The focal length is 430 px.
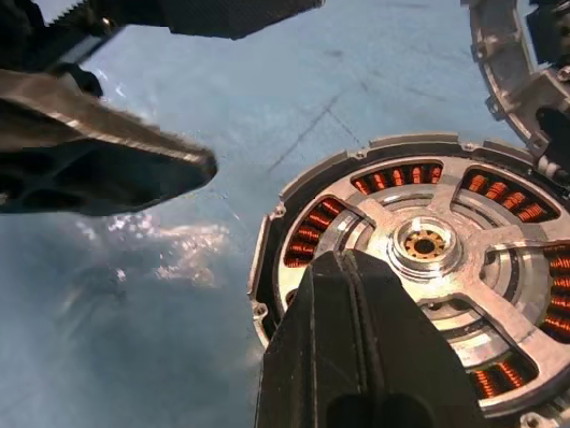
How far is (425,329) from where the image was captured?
68mm

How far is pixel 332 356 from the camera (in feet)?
0.207

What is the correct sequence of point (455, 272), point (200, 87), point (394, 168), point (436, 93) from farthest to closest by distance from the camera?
1. point (200, 87)
2. point (436, 93)
3. point (394, 168)
4. point (455, 272)

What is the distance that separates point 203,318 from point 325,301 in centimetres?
8.6

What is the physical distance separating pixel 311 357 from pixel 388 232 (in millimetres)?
60

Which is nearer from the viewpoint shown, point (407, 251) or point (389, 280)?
point (389, 280)

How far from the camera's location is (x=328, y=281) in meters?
0.079

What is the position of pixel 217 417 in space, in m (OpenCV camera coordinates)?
(-0.020, 0.060, 0.125)

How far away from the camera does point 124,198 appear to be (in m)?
0.093

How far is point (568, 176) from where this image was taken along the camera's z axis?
0.375 feet

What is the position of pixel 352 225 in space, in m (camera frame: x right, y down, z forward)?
(0.019, 0.003, 0.121)

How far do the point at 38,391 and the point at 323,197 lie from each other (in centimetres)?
11.6

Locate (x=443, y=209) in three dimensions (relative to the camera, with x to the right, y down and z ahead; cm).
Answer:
(4.5, -0.1, 11.9)

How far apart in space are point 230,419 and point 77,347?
6.5 centimetres

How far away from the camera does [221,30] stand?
11.7 cm

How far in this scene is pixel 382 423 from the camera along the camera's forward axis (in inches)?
2.31

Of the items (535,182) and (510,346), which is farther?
(535,182)

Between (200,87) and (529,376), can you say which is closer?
(529,376)

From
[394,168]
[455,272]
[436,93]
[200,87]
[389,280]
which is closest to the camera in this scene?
[389,280]

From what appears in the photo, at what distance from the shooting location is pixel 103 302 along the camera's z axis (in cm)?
16.2

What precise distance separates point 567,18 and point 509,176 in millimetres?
43

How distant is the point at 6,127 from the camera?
3.07 inches
